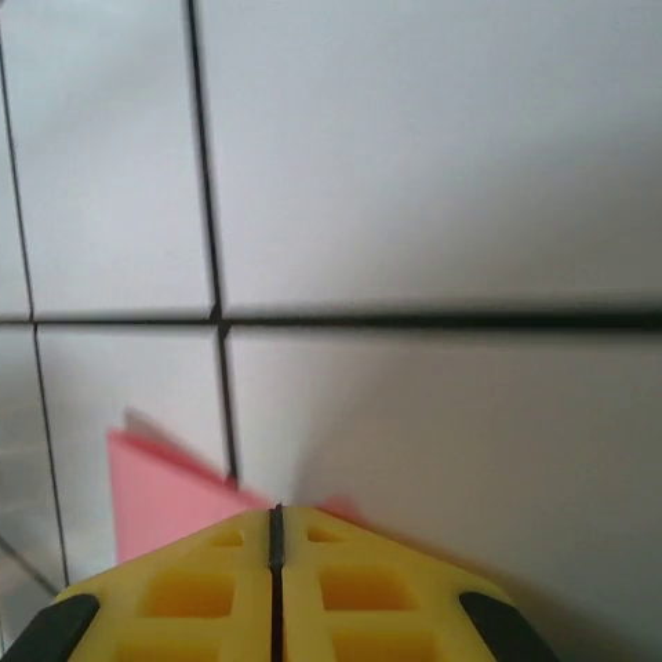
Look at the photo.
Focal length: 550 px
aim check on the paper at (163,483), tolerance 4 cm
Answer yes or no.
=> Yes
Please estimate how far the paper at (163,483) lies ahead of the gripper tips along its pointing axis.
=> Around 2.9 cm forward.
